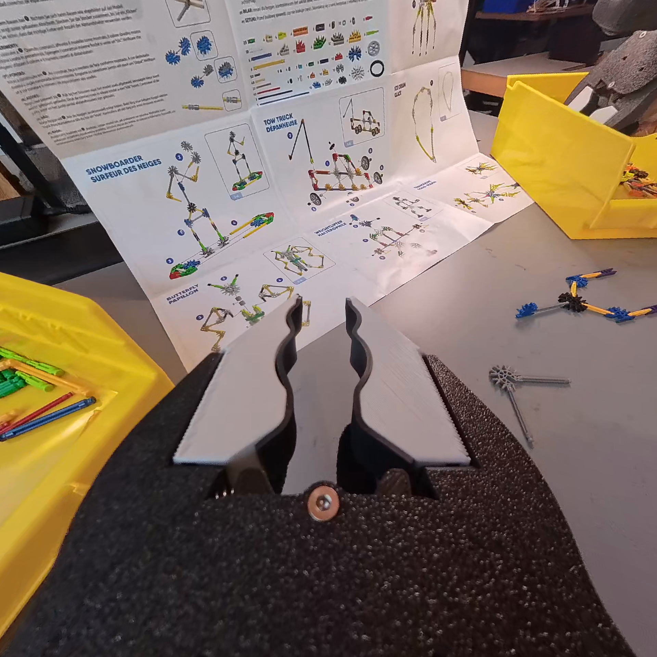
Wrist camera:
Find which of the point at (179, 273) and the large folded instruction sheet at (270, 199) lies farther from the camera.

The large folded instruction sheet at (270, 199)

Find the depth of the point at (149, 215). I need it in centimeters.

29 cm

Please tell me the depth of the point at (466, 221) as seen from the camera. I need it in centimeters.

35 cm

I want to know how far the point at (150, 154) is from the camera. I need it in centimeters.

27 cm

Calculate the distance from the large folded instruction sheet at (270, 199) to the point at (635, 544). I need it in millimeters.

414 mm

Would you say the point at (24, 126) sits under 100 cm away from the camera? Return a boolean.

False

